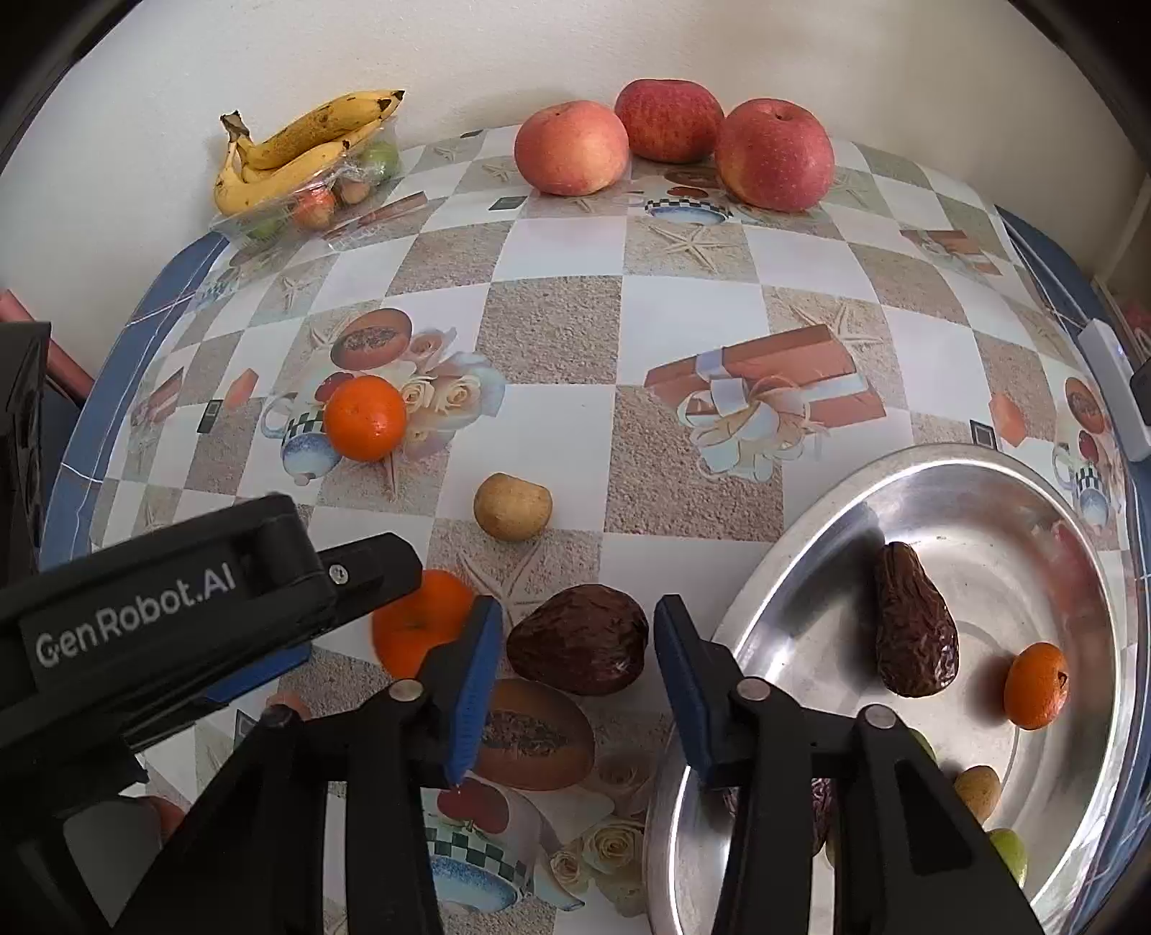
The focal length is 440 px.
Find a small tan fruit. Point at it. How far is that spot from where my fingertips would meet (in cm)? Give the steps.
Where the fingertips would meet: at (577, 615), depth ~ 12.9 cm
Small tan fruit: at (512, 507), depth ~ 14.8 cm
Ahead = object depth - fingertip depth = 14.8 - 12.9 = 1.9 cm
Right of the fingertips ~ -2.2 cm
Down from the fingertips ~ -3.2 cm
Distance = sqrt(ahead**2 + right**2 + down**2) = sqrt(1.9**2 + (-2.2)**2 + (-3.2)**2) = 4.3 cm
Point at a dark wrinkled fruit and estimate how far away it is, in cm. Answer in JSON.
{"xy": [575, 640], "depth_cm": 12.2}
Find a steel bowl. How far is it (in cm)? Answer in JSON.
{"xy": [791, 568], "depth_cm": 11.6}
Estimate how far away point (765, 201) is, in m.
0.21
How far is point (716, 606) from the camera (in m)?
0.15
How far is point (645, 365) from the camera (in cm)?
18.2
